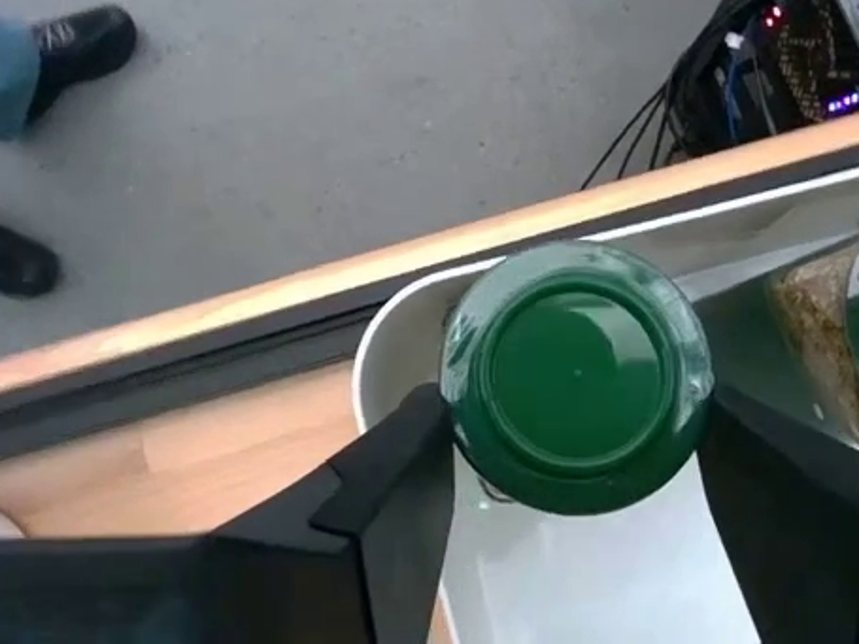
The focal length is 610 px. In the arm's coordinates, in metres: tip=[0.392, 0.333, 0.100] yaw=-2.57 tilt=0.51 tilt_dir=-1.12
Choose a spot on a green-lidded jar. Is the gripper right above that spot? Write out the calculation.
Green-lidded jar: pixel (574, 380)
Where the gripper would land: (567, 416)
Offset right in the image ≈ -0.002 m
Offset up in the image ≈ 0.006 m
Image right, in the arm's axes = (cos(yaw), sin(yaw)) = (cos(-2.57), sin(-2.57)) = (-0.841, -0.541)
Image up, in the arm's axes = (-sin(yaw), cos(yaw)) = (0.541, -0.841)
Move = offset right * image right + offset up * image up = -0.002 * (-0.841, -0.541) + 0.006 * (0.541, -0.841) = (0.005, -0.004) m
Goal = tip + move = (0.392, 0.333) + (0.005, -0.004) = (0.397, 0.329) m
Distance to move = sqrt(0.005^2 + (-0.004)^2) = 0.006 m
Lined up (within 0.02 m)? 0.006 < 0.02, so yes
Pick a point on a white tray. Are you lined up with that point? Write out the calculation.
White tray: pixel (616, 576)
Where the gripper would land: (567, 416)
Offset right in the image ≈ 0.030 m
Offset up in the image ≈ -0.053 m
Image right, in the arm's axes = (cos(yaw), sin(yaw)) = (cos(-2.57), sin(-2.57)) = (-0.841, -0.541)
Image up, in the arm's axes = (-sin(yaw), cos(yaw)) = (0.541, -0.841)
Move = offset right * image right + offset up * image up = 0.030 * (-0.841, -0.541) + (-0.053) * (0.541, -0.841) = (-0.054, 0.028) m
Goal = tip + move = (0.392, 0.333) + (-0.054, 0.028) = (0.338, 0.361) m
Distance to move = sqrt((-0.054)^2 + 0.028^2) = 0.061 m
Lined up (within 0.02 m)? 0.061 >= 0.02, so no
